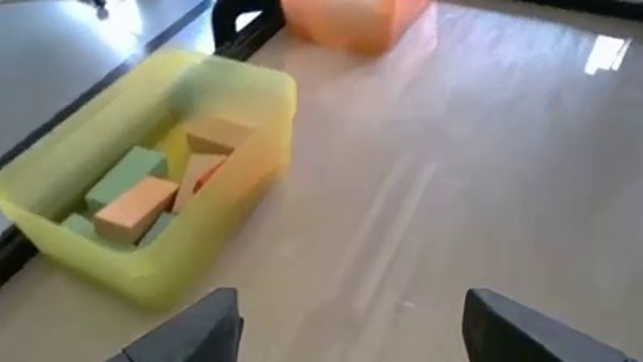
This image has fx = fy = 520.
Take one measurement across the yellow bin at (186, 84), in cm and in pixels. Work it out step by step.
True span ≈ 13.7 cm
Edge pixels: (92, 99), (236, 226)
Apparent span = √((236 - 92)² + (226 - 99)²) = 192 px
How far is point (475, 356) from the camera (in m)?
0.10
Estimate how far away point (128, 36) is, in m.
2.31
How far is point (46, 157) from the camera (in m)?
0.34
